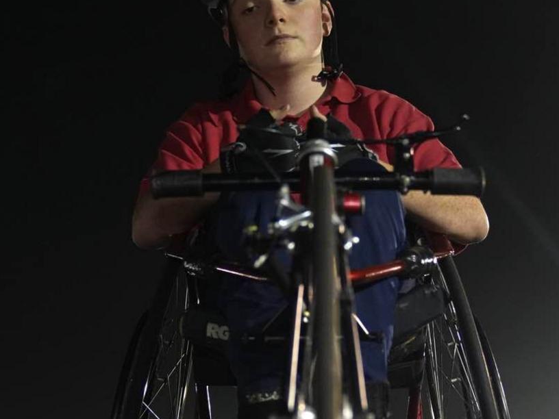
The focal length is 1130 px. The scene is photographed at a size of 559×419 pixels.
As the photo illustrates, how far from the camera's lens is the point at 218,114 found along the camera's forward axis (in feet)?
12.3

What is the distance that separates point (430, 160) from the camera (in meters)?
3.54

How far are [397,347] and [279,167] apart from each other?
0.82 metres

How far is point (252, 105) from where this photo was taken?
12.6 ft

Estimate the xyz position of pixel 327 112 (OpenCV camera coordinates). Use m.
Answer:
(0.16, -0.32, 3.72)

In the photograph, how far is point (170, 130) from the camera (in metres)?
3.65

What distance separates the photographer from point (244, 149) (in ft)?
9.52

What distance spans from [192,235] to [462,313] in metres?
0.85

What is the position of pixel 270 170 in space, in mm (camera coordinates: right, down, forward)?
(-18, -85, 2509)

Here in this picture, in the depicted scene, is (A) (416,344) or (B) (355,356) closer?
(B) (355,356)

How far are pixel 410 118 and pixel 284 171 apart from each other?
1021 millimetres

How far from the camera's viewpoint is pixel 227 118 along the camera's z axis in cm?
375

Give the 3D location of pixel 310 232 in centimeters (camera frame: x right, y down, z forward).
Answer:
(6, 5, 231)

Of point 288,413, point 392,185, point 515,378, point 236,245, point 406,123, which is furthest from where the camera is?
point 515,378

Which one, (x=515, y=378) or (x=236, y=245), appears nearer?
(x=236, y=245)

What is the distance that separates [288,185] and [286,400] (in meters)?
0.48

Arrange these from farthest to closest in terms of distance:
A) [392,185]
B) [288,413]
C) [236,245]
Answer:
[236,245] → [392,185] → [288,413]

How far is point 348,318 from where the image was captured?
7.50 ft

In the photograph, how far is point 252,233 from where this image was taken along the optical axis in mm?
2402

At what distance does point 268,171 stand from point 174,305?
3.54ft

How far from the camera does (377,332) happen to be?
3.05 metres

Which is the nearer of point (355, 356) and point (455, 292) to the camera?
point (355, 356)

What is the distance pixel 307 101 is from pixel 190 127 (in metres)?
0.43
